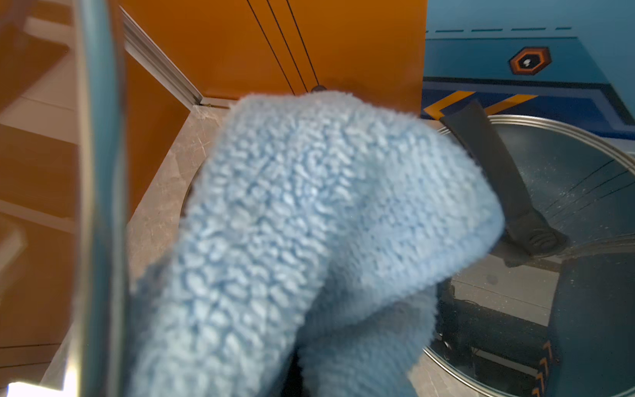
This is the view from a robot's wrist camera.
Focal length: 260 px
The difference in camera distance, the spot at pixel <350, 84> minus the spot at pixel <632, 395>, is 10.7 inches.
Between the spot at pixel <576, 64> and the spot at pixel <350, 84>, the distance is 12.8 inches.
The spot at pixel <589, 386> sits 9.6 inches from the camera.
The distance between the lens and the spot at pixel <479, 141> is 10.0 inches.
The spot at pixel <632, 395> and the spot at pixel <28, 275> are 35.4 inches apart.
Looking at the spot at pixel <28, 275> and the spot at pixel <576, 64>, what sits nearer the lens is the spot at pixel <576, 64>.
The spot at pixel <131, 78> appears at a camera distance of 24.1 inches.
